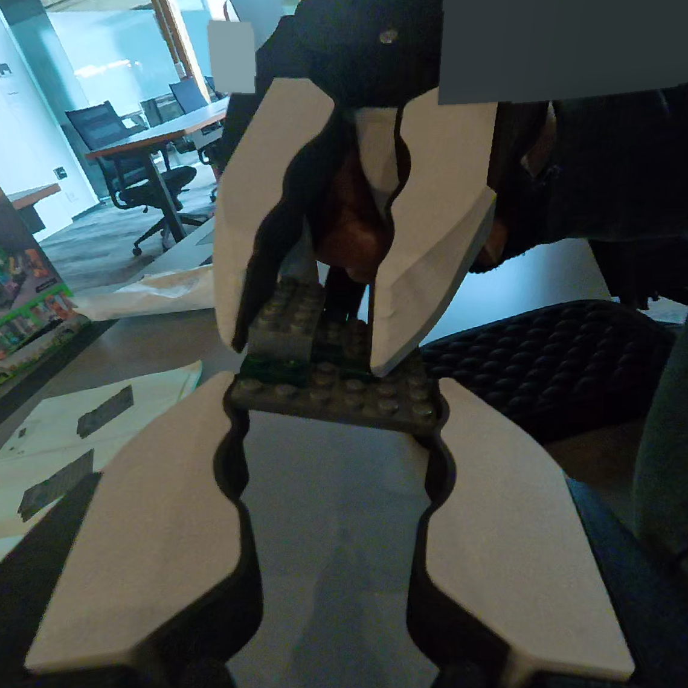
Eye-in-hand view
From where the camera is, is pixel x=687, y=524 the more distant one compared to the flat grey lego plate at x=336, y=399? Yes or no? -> Yes.
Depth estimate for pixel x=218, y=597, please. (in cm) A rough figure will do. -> Looks like 6cm.
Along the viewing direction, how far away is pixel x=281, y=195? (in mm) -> It's about 146mm away.
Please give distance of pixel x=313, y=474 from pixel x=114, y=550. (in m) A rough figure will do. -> That's roughly 0.24m.
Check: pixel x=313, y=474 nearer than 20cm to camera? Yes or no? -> No.
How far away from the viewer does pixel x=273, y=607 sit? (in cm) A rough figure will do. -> About 23cm.
